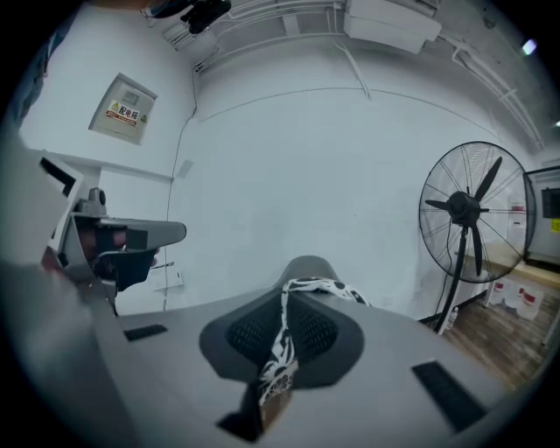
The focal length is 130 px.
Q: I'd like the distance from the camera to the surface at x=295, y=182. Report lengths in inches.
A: 36.2 in
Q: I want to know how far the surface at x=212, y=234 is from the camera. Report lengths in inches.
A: 42.0 in
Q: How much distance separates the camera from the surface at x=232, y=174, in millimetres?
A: 1018 mm
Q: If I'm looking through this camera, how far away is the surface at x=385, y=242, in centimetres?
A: 80.5 cm
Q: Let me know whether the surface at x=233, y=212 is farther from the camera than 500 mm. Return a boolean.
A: True
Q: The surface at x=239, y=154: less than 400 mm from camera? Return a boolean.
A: False
